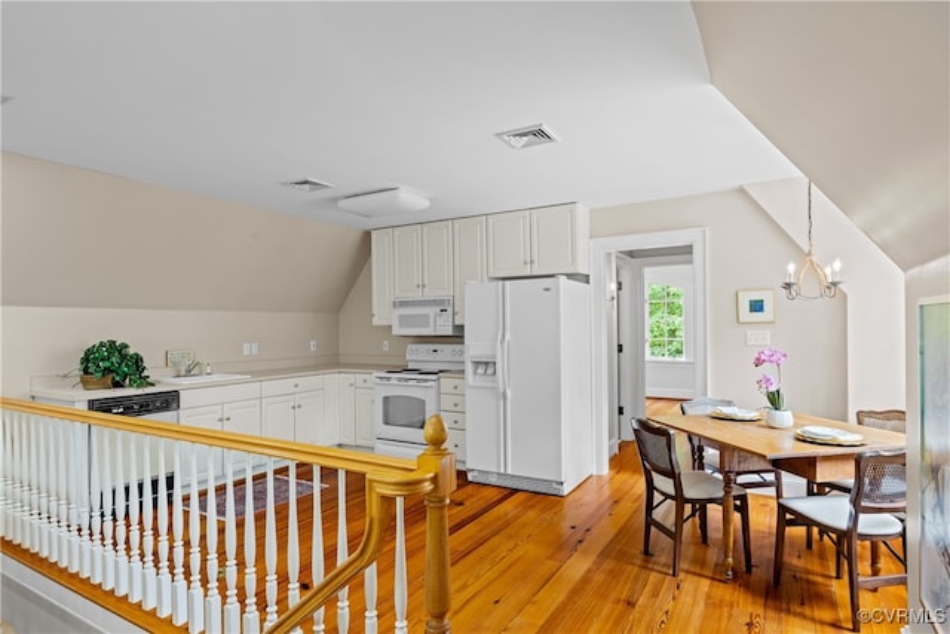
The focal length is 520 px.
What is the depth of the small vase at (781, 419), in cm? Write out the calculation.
Opposite edges: (765, 418), (794, 420)
True span ≈ 17.2 cm
Span in the image = √((794 - 765)² + (420 - 418)²) = 29 px
Depth = focal length × true span / span in the image = 520 × 17.2 / 29 = 308.4 cm
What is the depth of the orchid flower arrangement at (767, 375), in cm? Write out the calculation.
Opposite edges: (774, 348), (772, 409)
True span ≈ 36.2 cm
Span in the image = √((774 - 772)² + (409 - 348)²) = 61 px
Depth = focal length × true span / span in the image = 520 × 36.2 / 61 = 308.6 cm
